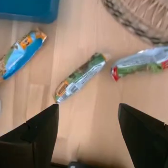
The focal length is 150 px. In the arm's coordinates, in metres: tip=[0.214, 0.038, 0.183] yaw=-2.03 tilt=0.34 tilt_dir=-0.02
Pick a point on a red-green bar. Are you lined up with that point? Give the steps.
Red-green bar: at (148, 60)
Spot straight below the gripper: (90, 89)
Gap right in the image ≈ 0.099 m
Gap up in the image ≈ 0.052 m
Image right, in the arm's axes = (cos(yaw), sin(yaw)) = (cos(-2.03), sin(-2.03)) = (-0.443, -0.896)
Image up, in the arm's axes = (-sin(yaw), cos(yaw)) = (0.896, -0.443)
Move = gap right · image right + gap up · image up = 0.099 · (-0.443, -0.896) + 0.052 · (0.896, -0.443) = (0.003, -0.112) m
Target = tip + move = (0.214, 0.038) + (0.003, -0.112) = (0.217, -0.074) m
Distance to move = √(0.003² + (-0.112)²) = 0.112 m
Lined up (within 0.02 m)? 0.112 ≥ 0.02, so no
